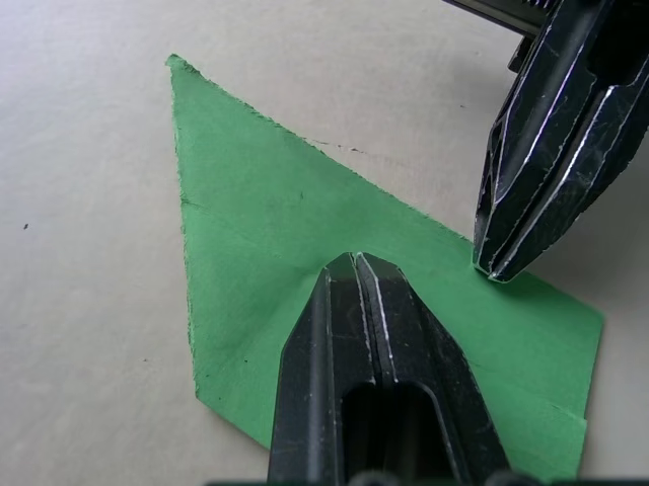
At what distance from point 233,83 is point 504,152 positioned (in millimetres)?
85

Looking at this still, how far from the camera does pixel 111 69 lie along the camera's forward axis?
12.3cm

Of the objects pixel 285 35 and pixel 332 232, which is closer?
pixel 332 232

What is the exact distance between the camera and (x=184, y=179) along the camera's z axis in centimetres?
10.8

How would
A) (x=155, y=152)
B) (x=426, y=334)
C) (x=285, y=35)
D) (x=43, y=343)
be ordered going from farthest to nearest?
(x=285, y=35), (x=155, y=152), (x=43, y=343), (x=426, y=334)

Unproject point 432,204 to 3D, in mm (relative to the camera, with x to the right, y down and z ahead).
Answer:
(31, -11, 117)

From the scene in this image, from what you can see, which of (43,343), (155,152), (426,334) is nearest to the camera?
(426,334)

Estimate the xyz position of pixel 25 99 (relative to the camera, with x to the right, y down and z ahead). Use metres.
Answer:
(-0.087, -0.042, 0.115)

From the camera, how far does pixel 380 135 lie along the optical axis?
127mm

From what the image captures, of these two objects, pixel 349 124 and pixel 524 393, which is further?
pixel 349 124

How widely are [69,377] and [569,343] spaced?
117 millimetres

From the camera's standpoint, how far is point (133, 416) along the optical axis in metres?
0.082

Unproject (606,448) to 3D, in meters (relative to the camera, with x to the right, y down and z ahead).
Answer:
(0.063, 0.046, 0.088)

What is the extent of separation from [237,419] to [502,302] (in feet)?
0.233

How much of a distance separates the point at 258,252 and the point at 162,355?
32mm

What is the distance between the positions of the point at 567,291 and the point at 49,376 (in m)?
0.128

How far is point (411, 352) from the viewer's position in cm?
6.1

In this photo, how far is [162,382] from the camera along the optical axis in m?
0.085

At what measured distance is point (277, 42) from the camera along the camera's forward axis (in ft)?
0.464

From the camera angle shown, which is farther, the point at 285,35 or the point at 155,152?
the point at 285,35

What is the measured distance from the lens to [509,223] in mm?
95

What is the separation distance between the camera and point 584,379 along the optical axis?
0.095 m
